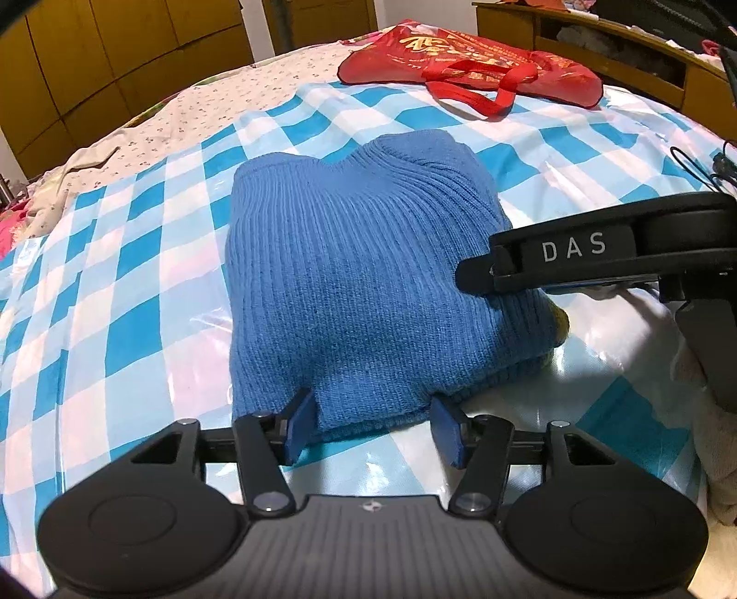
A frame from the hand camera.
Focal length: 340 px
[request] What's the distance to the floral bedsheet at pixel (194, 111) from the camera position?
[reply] Close to 583 millimetres.
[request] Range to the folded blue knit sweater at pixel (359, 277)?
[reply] That's 160 millimetres.
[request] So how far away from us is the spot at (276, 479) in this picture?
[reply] That's 68 millimetres.
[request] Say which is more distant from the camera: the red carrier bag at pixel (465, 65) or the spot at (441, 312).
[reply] The red carrier bag at pixel (465, 65) lies farther out.
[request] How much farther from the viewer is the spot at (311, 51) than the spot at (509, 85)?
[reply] 459 millimetres.
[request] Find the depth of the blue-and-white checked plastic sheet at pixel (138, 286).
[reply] About 245 millimetres.
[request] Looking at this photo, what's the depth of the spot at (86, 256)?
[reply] Approximately 294 millimetres.
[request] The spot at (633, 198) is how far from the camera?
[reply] Estimated at 231 millimetres.
